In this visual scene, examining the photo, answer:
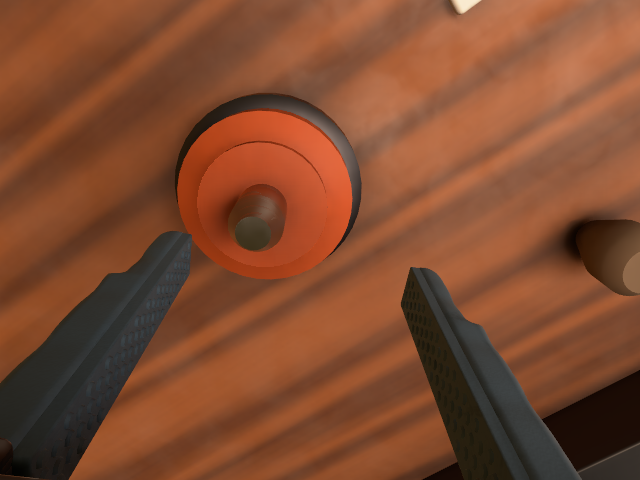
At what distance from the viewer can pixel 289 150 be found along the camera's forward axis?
8.74 inches

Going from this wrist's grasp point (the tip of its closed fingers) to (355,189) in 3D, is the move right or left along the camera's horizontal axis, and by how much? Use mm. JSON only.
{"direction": "right", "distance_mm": 28}

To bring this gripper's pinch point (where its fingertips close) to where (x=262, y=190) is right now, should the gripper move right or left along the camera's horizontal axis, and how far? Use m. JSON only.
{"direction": "left", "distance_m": 0.020}

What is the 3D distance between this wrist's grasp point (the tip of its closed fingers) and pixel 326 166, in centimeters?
8.4

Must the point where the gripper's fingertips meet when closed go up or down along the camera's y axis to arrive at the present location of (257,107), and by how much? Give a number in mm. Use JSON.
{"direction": "up", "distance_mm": 83}

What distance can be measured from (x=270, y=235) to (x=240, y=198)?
0.029m

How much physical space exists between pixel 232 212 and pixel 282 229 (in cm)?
2.4

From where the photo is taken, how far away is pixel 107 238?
0.290 metres

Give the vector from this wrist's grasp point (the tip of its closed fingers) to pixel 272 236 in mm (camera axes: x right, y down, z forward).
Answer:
(-14, -13, 36)

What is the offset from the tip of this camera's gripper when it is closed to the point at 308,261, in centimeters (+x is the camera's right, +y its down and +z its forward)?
(0.1, 0.1, 8.8)

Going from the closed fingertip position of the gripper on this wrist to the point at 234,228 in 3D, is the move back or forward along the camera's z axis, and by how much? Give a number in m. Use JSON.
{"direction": "forward", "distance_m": 0.034}

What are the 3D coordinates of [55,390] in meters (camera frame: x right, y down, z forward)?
(-0.048, 0.028, 0.081)

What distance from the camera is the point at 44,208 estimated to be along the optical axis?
28.2 cm

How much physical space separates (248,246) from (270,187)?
0.130 ft

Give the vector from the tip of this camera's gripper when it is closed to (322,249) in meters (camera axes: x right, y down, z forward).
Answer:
(0.009, -0.006, 0.085)

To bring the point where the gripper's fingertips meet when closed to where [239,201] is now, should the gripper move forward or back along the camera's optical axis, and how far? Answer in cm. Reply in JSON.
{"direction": "forward", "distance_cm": 3.9}

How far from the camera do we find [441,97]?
10.21 inches

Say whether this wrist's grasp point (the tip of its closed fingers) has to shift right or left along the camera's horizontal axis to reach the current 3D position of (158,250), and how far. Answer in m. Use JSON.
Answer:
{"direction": "left", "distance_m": 0.044}

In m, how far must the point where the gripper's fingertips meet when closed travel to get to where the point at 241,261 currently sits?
0.084

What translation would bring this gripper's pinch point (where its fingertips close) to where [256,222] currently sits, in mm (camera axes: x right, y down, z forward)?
(-20, -19, 28)
